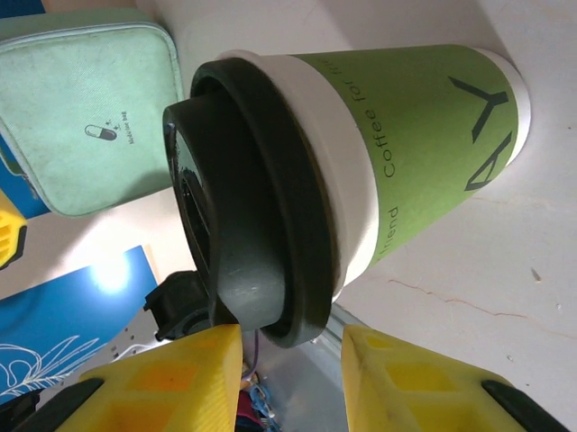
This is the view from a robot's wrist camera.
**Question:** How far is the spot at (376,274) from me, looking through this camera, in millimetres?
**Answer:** 271 mm

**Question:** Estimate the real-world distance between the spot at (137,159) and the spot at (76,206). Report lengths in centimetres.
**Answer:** 11.3 cm

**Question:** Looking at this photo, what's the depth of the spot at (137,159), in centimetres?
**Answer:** 53.2 cm

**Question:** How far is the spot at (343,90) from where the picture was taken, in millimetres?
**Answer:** 90 mm

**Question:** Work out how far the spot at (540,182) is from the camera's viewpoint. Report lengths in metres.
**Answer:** 0.145 m

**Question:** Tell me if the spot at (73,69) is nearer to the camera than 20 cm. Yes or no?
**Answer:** no

